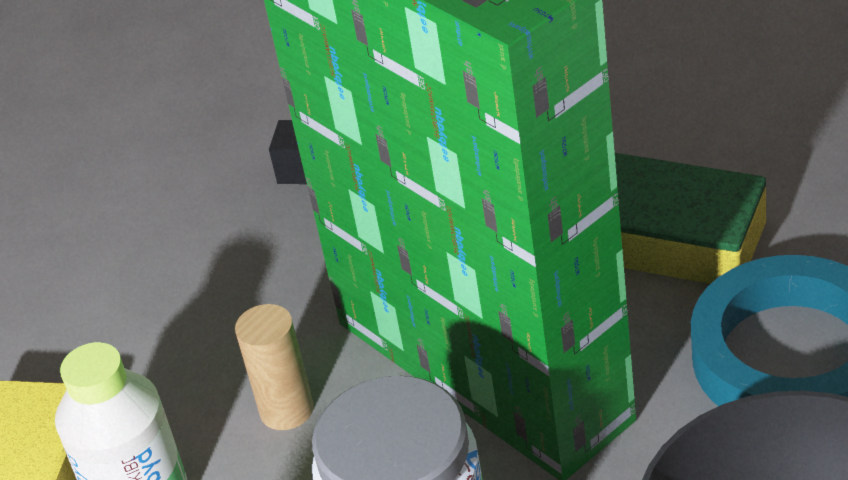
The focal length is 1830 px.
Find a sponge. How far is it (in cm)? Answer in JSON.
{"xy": [687, 217], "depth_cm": 103.4}
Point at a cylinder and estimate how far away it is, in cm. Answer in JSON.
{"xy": [274, 366], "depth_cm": 97.0}
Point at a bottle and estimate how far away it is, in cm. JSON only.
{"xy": [113, 420], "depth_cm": 90.7}
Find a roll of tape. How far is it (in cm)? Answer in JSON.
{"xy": [752, 298], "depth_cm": 101.2}
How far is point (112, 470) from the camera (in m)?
0.920
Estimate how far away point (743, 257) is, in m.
1.028
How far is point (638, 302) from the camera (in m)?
1.040
